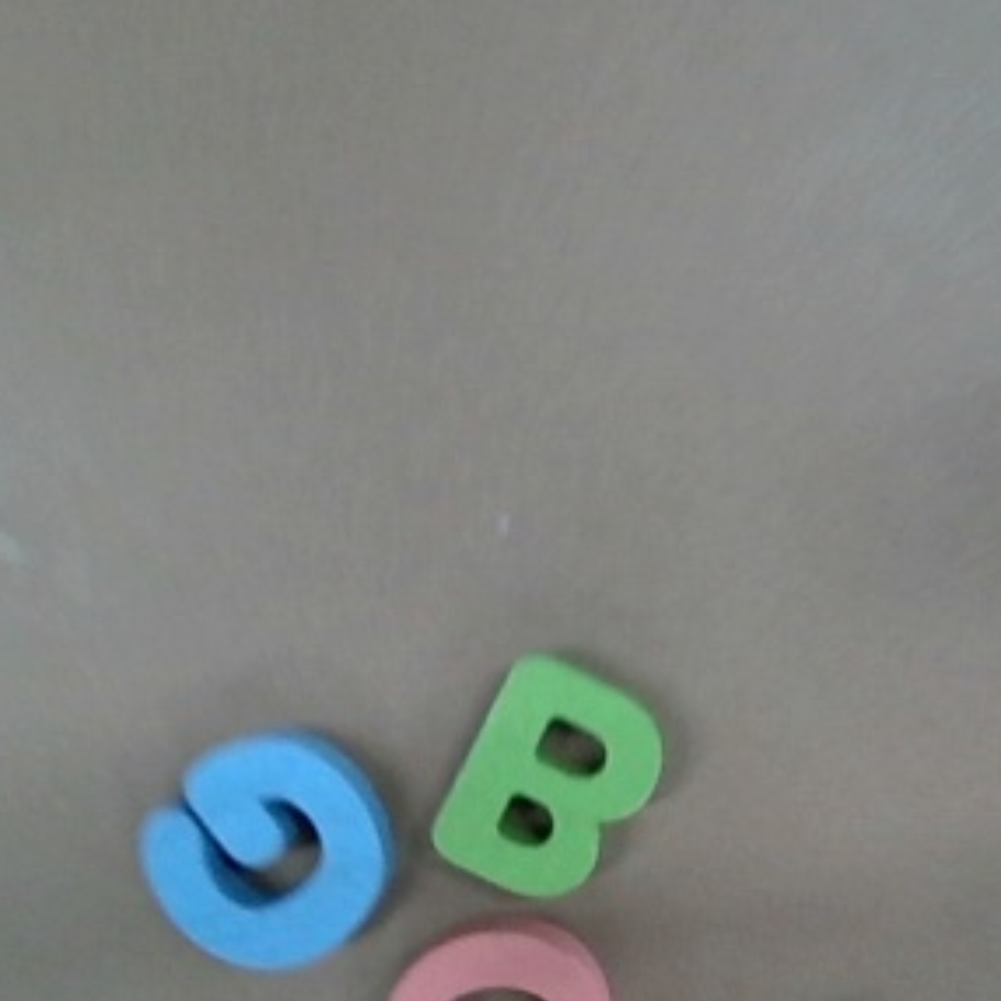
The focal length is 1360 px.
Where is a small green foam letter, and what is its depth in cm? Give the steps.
Position in the image: (565, 761)
Opposite edges: (505, 886), (603, 684)
Size in the image = √((603 − 505)² + (886 − 684)²) = 225 px
Physical size ≈ 3.1 cm
Distance = focal length × physical size / size in the image = 1360 × 3.1 / 225 = 18.7 cm
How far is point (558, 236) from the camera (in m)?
0.19
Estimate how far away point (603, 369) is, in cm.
19.1
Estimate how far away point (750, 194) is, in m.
0.19
